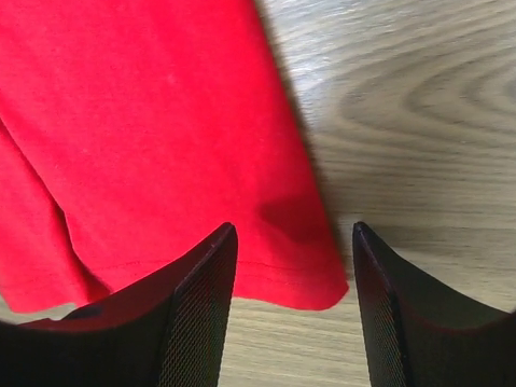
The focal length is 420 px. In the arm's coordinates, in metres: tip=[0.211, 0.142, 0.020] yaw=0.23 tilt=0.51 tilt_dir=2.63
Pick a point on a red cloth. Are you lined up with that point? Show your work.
Red cloth: at (128, 124)
Spot straight below the gripper: (299, 222)
Offset right in the picture ≈ -0.067 m
Offset up in the picture ≈ 0.030 m
Picture right, in the arm's axes = (cos(yaw), sin(yaw)) = (cos(0.23), sin(0.23)) = (0.974, 0.228)
Picture up, in the arm's axes = (-sin(yaw), cos(yaw)) = (-0.228, 0.974)
Move = offset right * picture right + offset up * picture up = -0.067 * (0.974, 0.228) + 0.030 * (-0.228, 0.974) = (-0.072, 0.014) m
Goal = tip + move = (0.211, 0.142) + (-0.072, 0.014) = (0.139, 0.156) m
Length of the move = sqrt((-0.072)^2 + 0.014^2) = 0.073 m
Lined up (within 0.02 m)? 0.073 >= 0.02, so no
